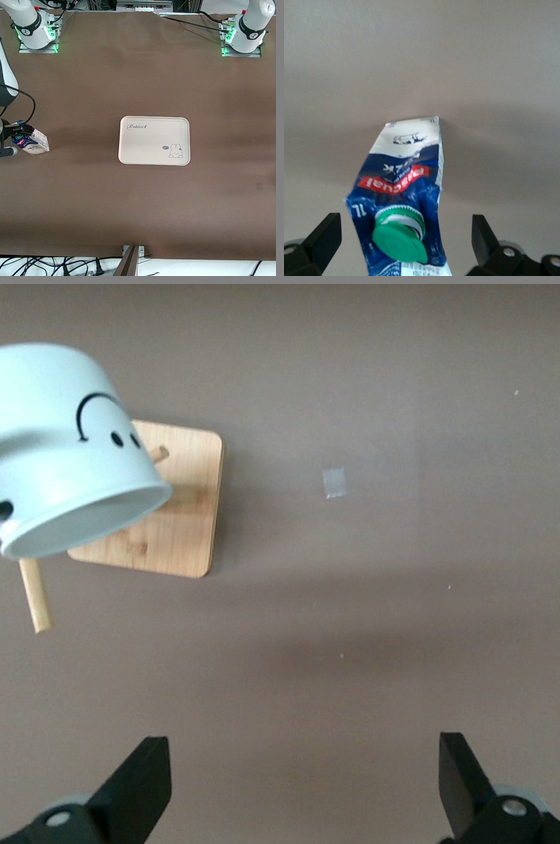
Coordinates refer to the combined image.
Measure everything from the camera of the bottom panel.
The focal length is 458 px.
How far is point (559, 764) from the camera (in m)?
0.546
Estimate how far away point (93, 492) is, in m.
0.229
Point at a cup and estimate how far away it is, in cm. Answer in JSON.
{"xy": [62, 443], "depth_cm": 22.6}
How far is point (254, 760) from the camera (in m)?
0.551
